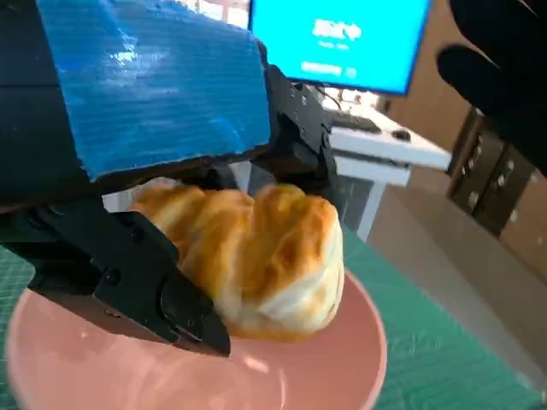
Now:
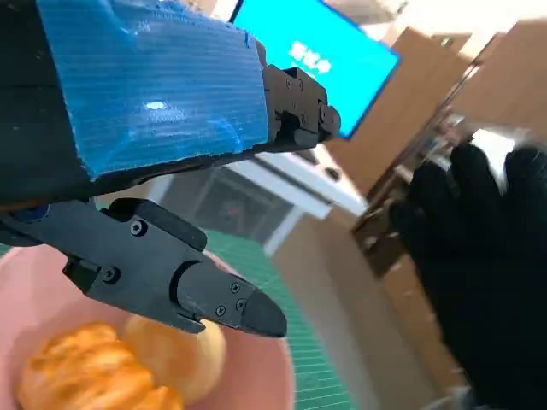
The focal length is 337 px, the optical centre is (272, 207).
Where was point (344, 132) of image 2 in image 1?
[395, 89]
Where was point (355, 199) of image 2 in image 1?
[434, 152]
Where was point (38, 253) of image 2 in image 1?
hidden
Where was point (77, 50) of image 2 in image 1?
on the gripper
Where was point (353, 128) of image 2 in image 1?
[407, 82]
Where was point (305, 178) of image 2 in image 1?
[372, 149]
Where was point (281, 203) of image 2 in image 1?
[359, 183]
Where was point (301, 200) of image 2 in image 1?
[378, 173]
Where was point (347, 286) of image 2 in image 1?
[461, 253]
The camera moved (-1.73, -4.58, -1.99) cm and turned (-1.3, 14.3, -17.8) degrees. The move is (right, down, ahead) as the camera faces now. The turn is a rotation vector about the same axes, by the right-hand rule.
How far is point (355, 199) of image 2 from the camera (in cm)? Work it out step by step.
In image 1: (434, 152)
Lens distortion: small
With the camera's turn undone = (434, 152) rotated by (1.3, -14.3, 17.8) degrees = (350, 185)
Shift in y = 185 - 199 = -14 px
Pixels from centre = 185 - 207 = -22 px
Depth = (focal length × move down - pixels from centre × move ahead) / shift = (337 × (-4.58) - (-22) × (-1.99)) / (-14) = (-1543.46 - 43.78) / (-14) = -1587.24 / (-14) = 113.4 cm
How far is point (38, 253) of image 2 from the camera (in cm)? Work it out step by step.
In image 1: hidden, so can't triangulate
Depth by eye ≈ 20.6 cm
